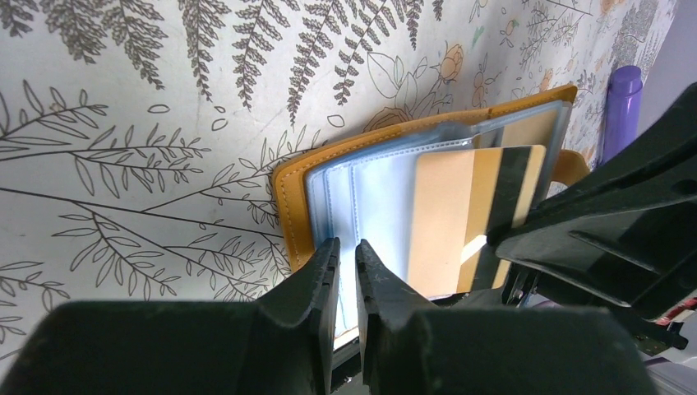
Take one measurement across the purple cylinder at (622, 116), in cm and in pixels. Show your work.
Actual size: about 3.9 cm
Endpoints: (604, 114), (638, 118)
Size in the image = sqrt((638 - 604)^2 + (118 - 114)^2) = 34 px
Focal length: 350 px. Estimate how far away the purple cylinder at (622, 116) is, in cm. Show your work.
Distance from the camera = focal length * actual size / size in the image = 350 * 3.9 / 34 = 40.1 cm
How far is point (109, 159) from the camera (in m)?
0.09
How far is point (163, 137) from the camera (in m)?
0.09
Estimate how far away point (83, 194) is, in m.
0.09
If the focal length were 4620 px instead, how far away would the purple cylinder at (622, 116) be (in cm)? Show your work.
Distance from the camera = focal length * actual size / size in the image = 4620 * 3.9 / 34 = 529.9 cm
